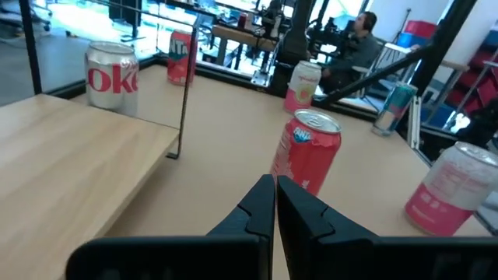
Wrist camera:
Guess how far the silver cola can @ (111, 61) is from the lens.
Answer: 33.5 centimeters
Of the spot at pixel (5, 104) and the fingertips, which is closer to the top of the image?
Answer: the spot at pixel (5, 104)
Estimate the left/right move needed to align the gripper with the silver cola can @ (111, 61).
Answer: left by 19.9 centimeters
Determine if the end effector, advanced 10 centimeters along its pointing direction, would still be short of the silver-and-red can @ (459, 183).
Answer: yes
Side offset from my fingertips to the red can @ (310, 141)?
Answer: right by 5.2 centimeters
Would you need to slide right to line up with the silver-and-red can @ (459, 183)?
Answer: yes
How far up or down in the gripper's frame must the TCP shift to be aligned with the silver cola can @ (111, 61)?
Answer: up by 4.4 centimeters
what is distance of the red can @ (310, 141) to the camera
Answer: 27.1 centimeters
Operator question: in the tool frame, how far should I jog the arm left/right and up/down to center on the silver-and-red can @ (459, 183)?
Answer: right by 25.1 centimeters, then down by 9.9 centimeters
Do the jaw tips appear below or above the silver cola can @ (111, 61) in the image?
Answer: below
